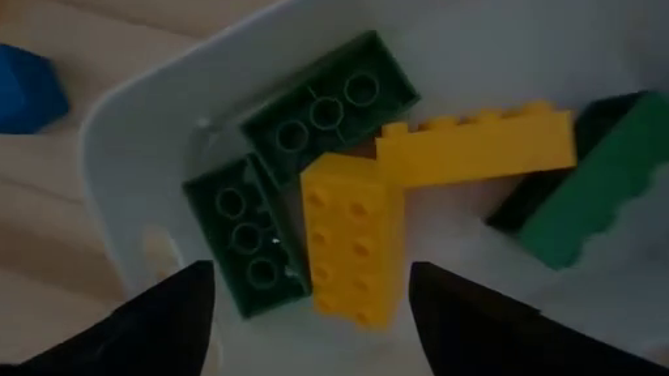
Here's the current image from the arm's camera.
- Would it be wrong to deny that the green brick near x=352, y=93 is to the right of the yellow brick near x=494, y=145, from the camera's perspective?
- no
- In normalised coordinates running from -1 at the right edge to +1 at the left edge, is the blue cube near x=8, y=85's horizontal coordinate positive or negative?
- positive
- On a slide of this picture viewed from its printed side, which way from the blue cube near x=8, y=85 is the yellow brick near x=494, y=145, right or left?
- right
